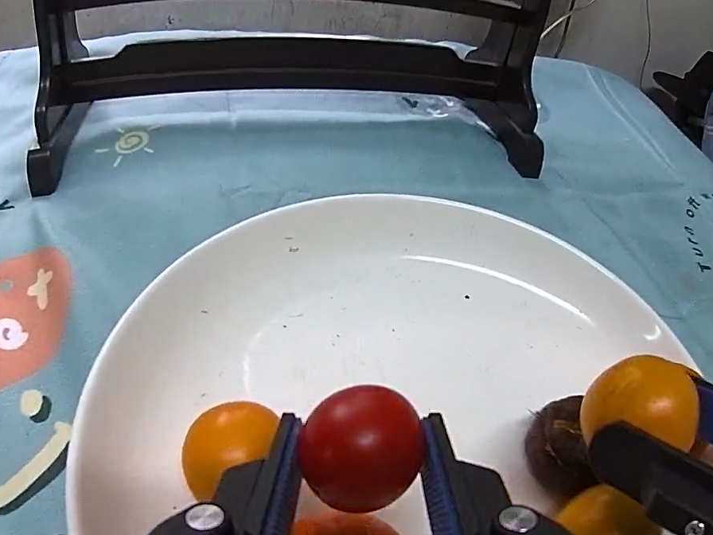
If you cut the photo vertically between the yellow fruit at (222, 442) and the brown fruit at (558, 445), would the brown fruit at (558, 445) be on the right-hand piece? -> Yes.
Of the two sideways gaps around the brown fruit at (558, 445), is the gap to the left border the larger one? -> Yes.
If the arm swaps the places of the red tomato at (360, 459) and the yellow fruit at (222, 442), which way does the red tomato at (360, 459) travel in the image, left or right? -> Left.
